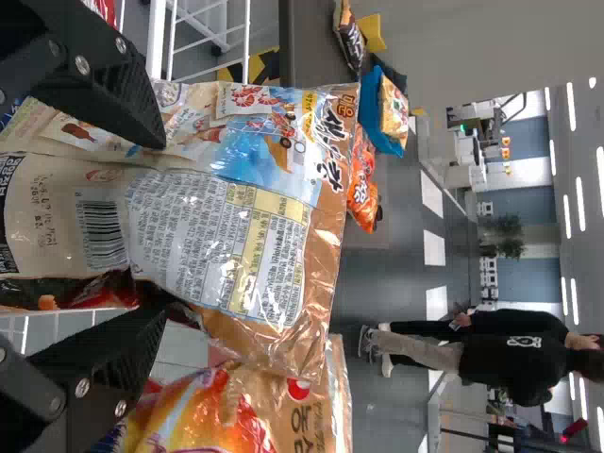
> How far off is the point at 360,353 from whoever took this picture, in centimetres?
The point at 360,353 sits about 313.1 centimetres away.
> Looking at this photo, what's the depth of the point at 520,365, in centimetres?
The depth is 236.9 centimetres.
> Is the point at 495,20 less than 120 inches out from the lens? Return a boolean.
true
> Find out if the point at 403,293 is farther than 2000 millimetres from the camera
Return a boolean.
true
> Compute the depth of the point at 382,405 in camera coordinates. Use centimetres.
It's 350.0 centimetres away.
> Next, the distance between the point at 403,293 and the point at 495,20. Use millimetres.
Looks like 3528 millimetres.
